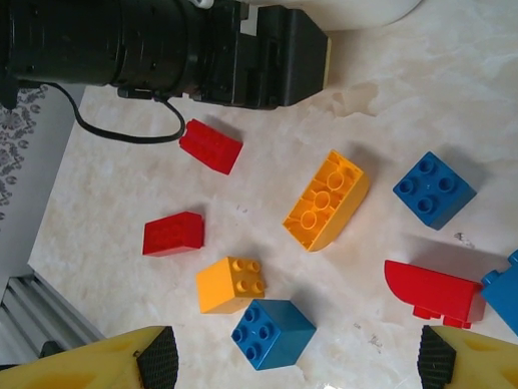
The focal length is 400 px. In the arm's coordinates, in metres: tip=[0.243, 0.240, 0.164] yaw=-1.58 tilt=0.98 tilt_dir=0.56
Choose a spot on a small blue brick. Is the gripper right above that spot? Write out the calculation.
Small blue brick: pixel (431, 189)
Going straight down, the gripper lands at: (478, 334)
Offset right in the picture ≈ -0.009 m
Offset up in the picture ≈ 0.077 m
Picture right, in the arm's axes = (cos(yaw), sin(yaw)) = (cos(-1.58), sin(-1.58)) = (-0.009, -1.000)
Picture up, in the arm's axes = (-sin(yaw), cos(yaw)) = (1.000, -0.009)
Move = offset right * picture right + offset up * picture up = -0.009 * (-0.009, -1.000) + 0.077 * (1.000, -0.009) = (0.077, 0.008) m
Target = tip + move = (0.243, 0.240) + (0.077, 0.008) = (0.320, 0.248) m
Length of the move = sqrt(0.077^2 + 0.008^2) = 0.077 m
Lined up (within 0.02 m)? 0.077 >= 0.02, so no
